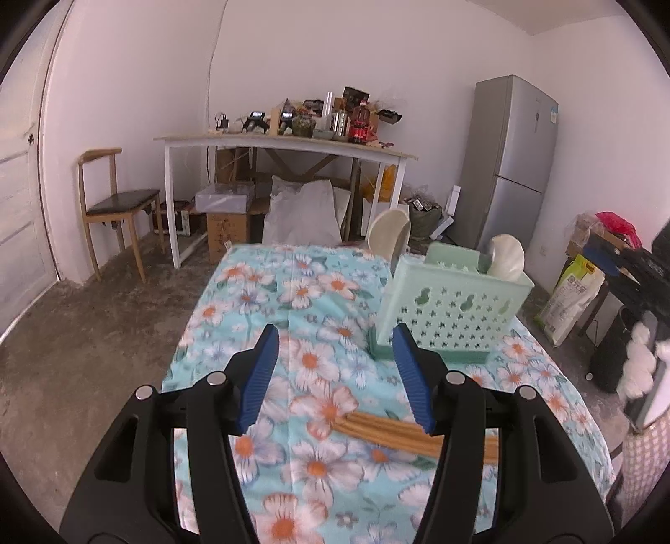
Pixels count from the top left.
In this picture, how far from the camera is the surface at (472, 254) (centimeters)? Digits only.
30.1

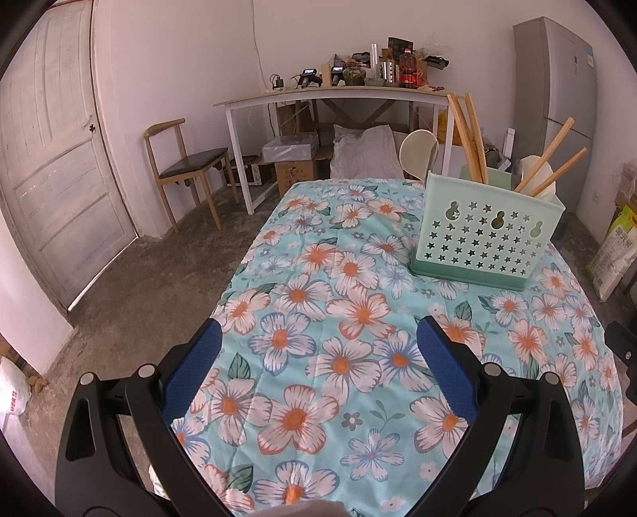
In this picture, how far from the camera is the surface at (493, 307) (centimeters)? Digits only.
24.5

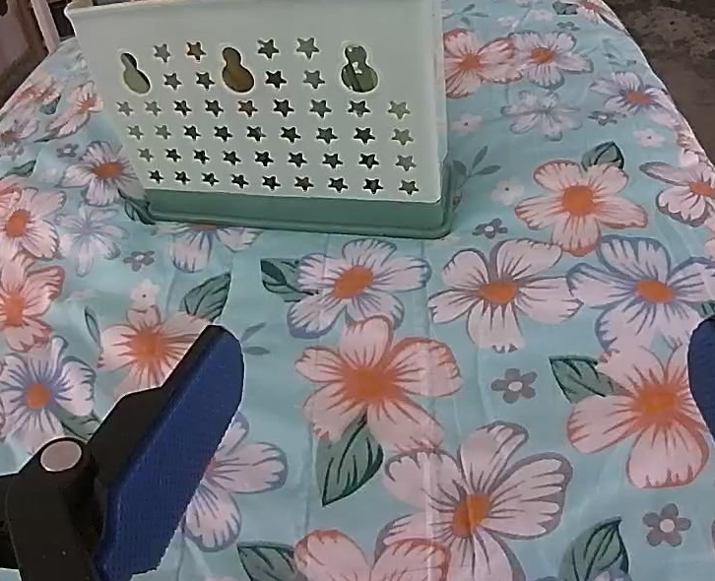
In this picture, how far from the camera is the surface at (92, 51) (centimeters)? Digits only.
26.9

